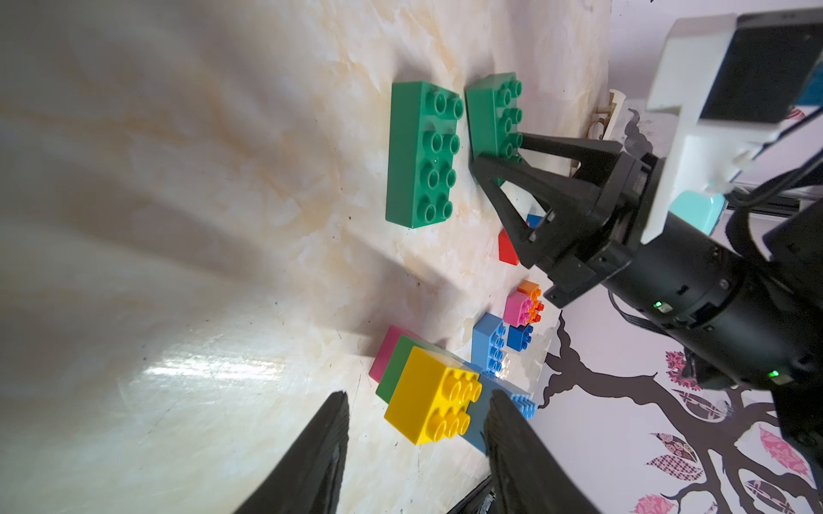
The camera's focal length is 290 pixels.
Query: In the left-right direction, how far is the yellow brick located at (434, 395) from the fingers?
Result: Right 0.9cm.
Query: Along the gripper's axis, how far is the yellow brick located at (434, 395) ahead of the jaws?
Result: About 1.8cm.
